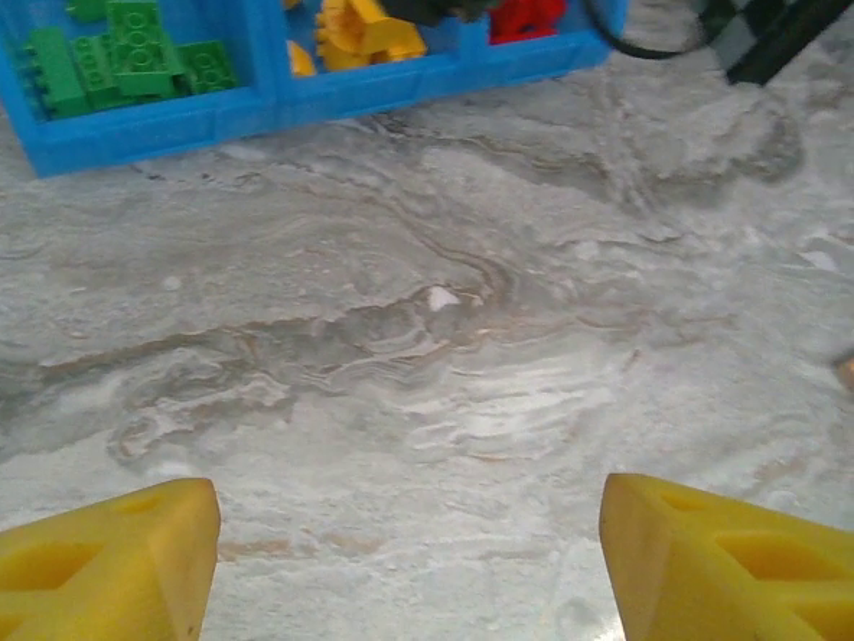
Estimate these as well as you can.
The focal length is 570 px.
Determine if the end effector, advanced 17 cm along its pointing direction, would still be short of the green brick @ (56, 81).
yes
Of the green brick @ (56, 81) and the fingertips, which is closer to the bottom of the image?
the fingertips
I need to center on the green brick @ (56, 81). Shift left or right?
left
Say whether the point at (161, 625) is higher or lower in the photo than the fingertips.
lower
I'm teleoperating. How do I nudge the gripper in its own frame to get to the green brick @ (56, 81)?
22.7 cm left, 4.0 cm up, 31.6 cm forward
